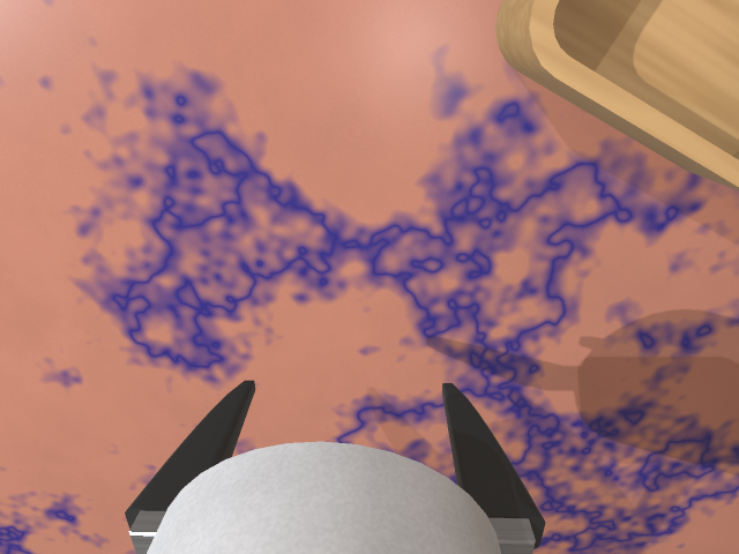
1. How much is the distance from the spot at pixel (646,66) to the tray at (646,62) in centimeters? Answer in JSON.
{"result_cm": 0.1}
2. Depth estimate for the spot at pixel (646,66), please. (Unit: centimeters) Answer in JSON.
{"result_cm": 16.1}
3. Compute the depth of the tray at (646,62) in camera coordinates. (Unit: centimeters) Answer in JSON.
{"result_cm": 16.0}
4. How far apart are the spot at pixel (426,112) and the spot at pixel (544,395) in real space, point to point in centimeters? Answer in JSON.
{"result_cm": 14.6}
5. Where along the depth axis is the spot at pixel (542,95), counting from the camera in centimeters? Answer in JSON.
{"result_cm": 16.7}
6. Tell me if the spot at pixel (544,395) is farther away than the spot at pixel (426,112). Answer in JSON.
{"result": true}
